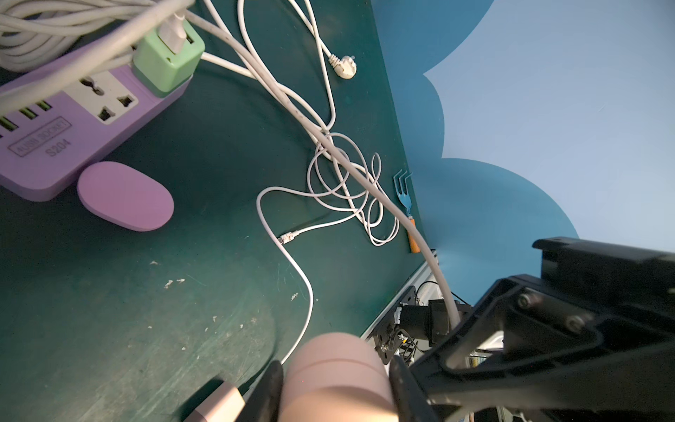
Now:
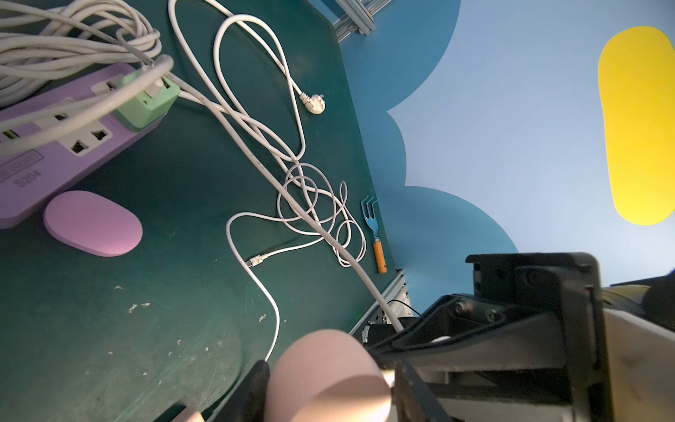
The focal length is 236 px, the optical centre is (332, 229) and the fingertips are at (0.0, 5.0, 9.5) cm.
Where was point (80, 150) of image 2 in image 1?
[107, 117]
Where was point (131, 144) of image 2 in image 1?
[158, 113]
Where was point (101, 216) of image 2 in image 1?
[133, 189]
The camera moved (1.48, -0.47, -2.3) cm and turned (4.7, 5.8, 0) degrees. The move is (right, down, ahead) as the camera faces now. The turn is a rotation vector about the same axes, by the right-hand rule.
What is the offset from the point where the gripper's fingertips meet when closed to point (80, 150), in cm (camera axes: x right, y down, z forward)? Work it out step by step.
Same point in image 1: (107, 117)
Lens distortion: small, but non-square pixels can throw off triangulation
Depth by eye ≈ 18.9 cm
Right of the camera ≈ -20.2 cm
Down from the camera ≈ -6.0 cm
Offset = (right, down, depth) - fingertips = (-20.2, -6.0, 18.9) - (0.0, 5.0, 9.5) = (-20.2, -11.0, 9.4) cm
Would closing now pinch that exact spot? no
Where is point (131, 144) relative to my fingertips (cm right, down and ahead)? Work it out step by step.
Same point in image 1: (158, 113)
Lens distortion: small, but non-square pixels can throw off triangulation
Depth by eye ≈ 22.7 cm
Right of the camera ≈ -19.4 cm
Down from the camera ≈ -7.7 cm
Offset = (right, down, depth) - fingertips = (-19.4, -7.7, 22.7) - (0.0, 5.0, 9.5) = (-19.4, -12.7, 13.2) cm
Would closing now pinch that exact spot? no
